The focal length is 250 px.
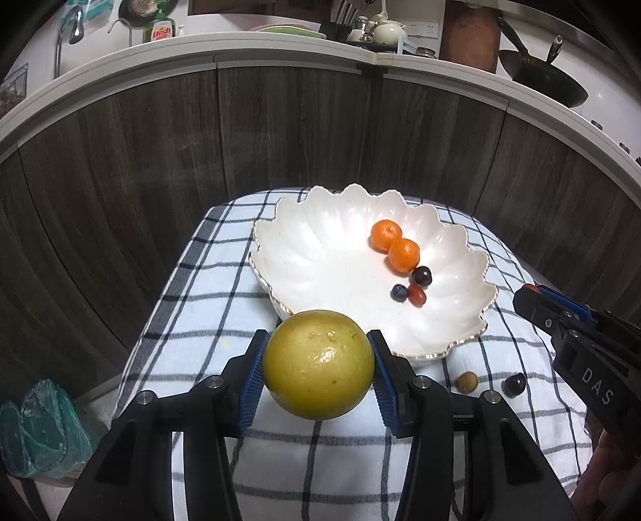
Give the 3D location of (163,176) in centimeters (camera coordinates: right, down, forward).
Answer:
(-28.6, -18.0, 37.0)

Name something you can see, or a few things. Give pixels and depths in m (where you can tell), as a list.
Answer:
- green plastic bag (40, 429)
- wok (541, 76)
- white scalloped bowl (321, 257): 0.330 m
- large yellow-green citrus fruit (319, 365): 0.079 m
- blue-and-white checked cloth (200, 281): 0.290 m
- small tan fruit (468, 382): 0.192 m

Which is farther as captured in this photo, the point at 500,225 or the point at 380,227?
the point at 500,225

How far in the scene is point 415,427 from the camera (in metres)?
0.060

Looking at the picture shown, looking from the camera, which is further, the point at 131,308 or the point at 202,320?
the point at 131,308

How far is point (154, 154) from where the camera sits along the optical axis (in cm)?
33.4

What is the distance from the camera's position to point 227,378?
0.077 meters

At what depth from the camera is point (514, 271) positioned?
0.335 metres

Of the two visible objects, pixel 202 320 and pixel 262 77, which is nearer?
pixel 202 320

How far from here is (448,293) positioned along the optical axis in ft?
0.922

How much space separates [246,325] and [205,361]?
0.197 feet

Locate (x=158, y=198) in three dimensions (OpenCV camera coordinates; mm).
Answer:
(-303, -142, 388)

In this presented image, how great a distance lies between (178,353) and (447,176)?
25.71 inches

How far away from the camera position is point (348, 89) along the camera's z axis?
51.5cm

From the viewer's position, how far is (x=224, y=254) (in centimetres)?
32.8

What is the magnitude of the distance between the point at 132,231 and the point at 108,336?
0.287m

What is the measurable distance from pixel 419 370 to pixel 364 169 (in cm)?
66.2

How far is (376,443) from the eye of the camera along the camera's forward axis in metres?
0.168
